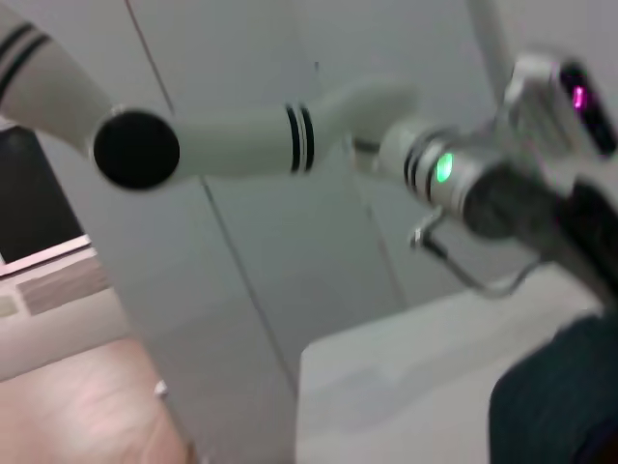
### The spot at pixel (15, 215): less than 10 m from camera?
Yep

### From the camera's viewpoint, is the spot at pixel (110, 60) closer in than the spot at pixel (123, 340)?
Yep

### what depth is the spot at pixel (14, 196) at
In metres, please.
Approx. 4.18 m

### For the log: distance between the spot at pixel (123, 340) and the spot at pixel (280, 20) (metres)?
Approx. 2.74 m

### depth from camera for the spot at pixel (251, 290)
In metres, please.
Approx. 1.67 m

### Tell me the distance from the viewpoint to the spot at pixel (531, 226). In metres, please.
Approx. 0.35 m

### Tell me how far into the scene the spot at pixel (280, 20) sits, measured from the camera. In metres, please.
Approx. 1.49 m

